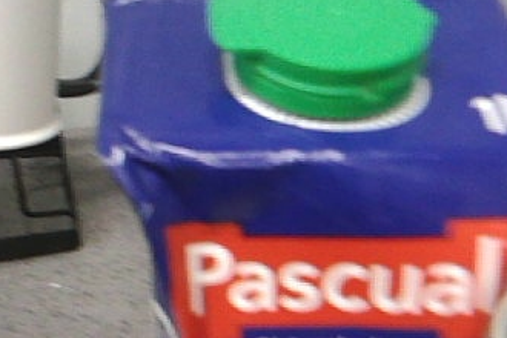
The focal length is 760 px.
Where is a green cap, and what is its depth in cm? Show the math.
Position in the image: (329, 45)
Edge pixels: (218, 45), (427, 45)
Size in pixels = 427 - 218 = 209 px
Real size ≈ 3.2 cm
Depth = focal length · real size / size in pixels = 760 · 3.2 / 209 = 11.6 cm
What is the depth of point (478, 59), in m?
0.130
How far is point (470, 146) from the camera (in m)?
0.113
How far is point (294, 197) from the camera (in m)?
0.114
